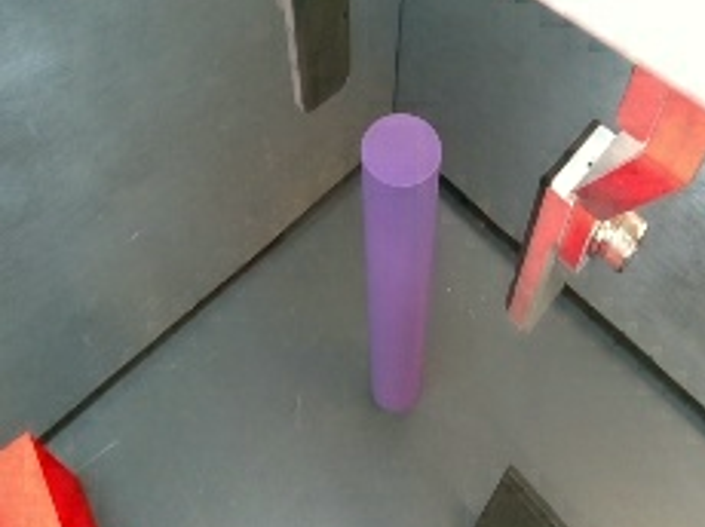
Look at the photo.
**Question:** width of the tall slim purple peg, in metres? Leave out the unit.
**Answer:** 0.031

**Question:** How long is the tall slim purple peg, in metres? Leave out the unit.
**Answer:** 0.149

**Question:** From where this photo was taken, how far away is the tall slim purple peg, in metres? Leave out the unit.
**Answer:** 0.211

